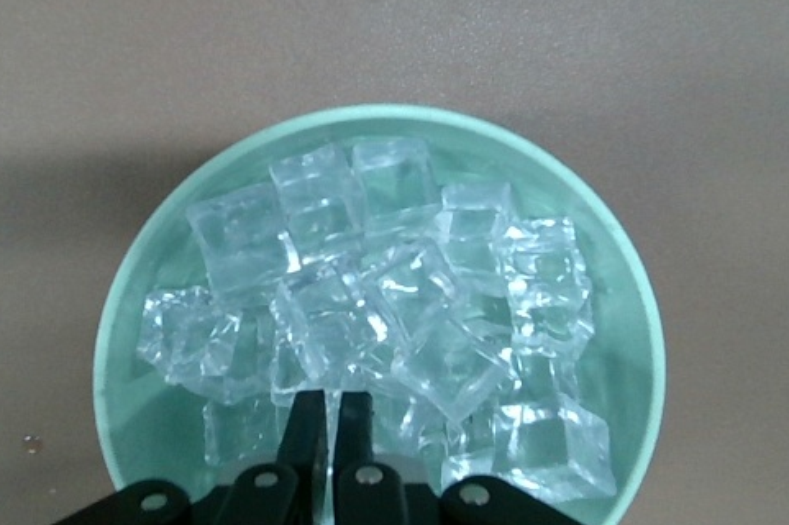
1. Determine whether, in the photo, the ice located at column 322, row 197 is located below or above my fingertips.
above
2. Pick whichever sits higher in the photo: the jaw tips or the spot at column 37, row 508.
the jaw tips
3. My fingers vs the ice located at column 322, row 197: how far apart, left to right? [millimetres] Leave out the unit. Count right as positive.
-2
